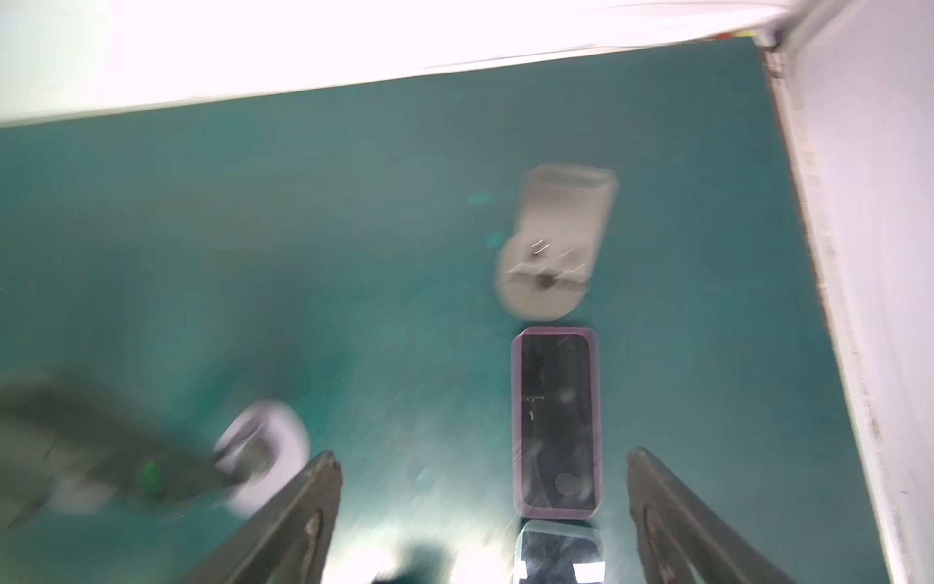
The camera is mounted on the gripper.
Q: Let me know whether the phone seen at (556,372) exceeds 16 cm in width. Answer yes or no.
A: no
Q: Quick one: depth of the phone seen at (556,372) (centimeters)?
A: 30.8
